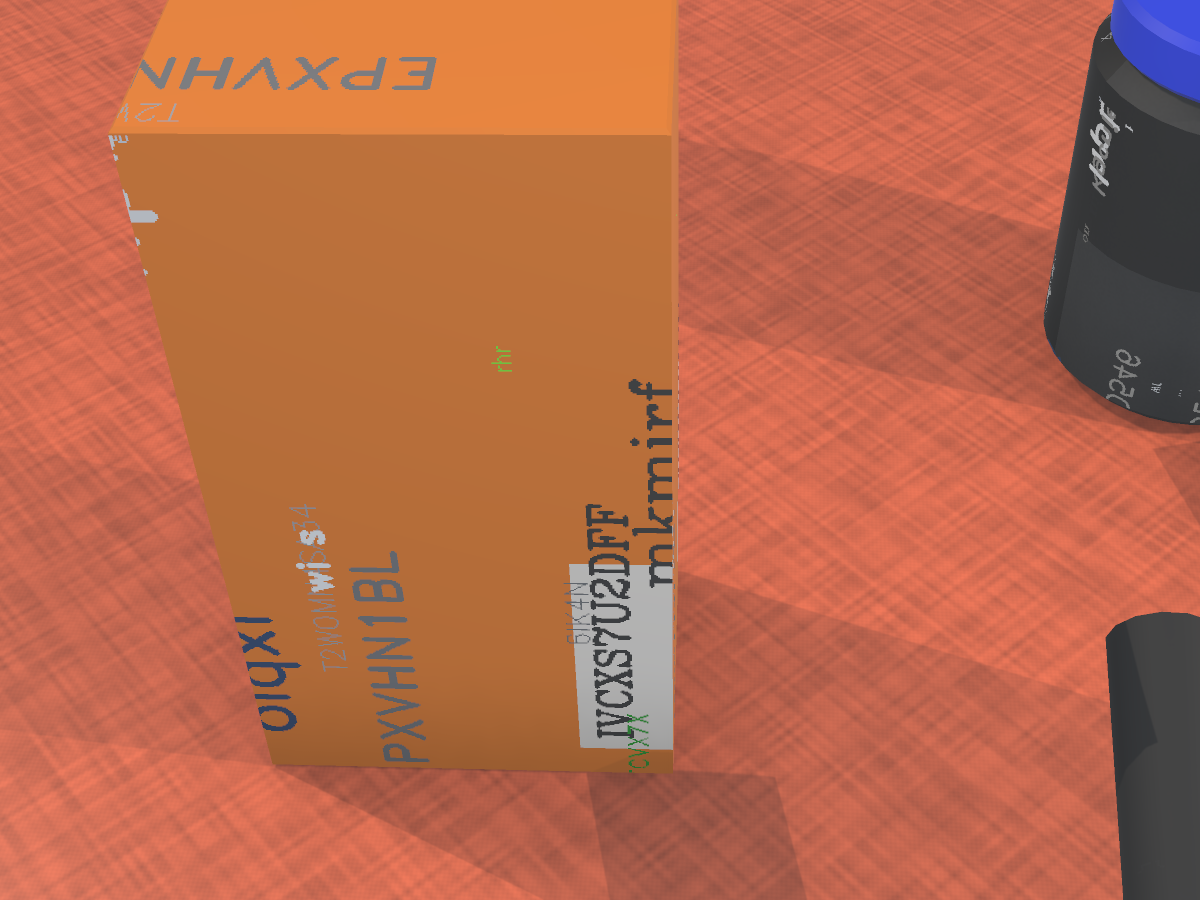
1. Please tell me the depth of the box near column 427, row 363 as seen from the camera.
roughly 320 millimetres
2. Is pixel column 639, row 121 more distant from the camera than 200 millimetres? Yes or no?
yes
3. Between pixel column 690, row 721 and pixel column 683, row 265, which is at greater depth?
pixel column 683, row 265
4. Does the gap between the lens and pixel column 1174, row 253 exceed 330 millimetres? Yes or no?
yes
